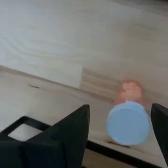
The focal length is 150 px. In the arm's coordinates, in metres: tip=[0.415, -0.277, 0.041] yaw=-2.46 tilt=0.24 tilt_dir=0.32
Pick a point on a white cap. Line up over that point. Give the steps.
White cap: pixel (127, 122)
Where the gripper would land: (118, 109)
Error right in the picture ≈ 0.008 m
Error up in the picture ≈ -0.003 m
Picture right, in the arm's axes = (cos(yaw), sin(yaw)) = (cos(-2.46), sin(-2.46)) = (-0.777, -0.630)
Picture up, in the arm's axes = (-sin(yaw), cos(yaw)) = (0.630, -0.777)
Move = error right * picture right + error up * picture up = 0.008 * (-0.777, -0.630) + (-0.003) * (0.630, -0.777) = (-0.008, -0.003) m
Target = tip + move = (0.415, -0.277) + (-0.008, -0.003) = (0.407, -0.280) m
Length of the move = sqrt((-0.008)^2 + (-0.003)^2) = 0.009 m
Lined up already (within 0.02 m)? 0.009 < 0.02, so yes
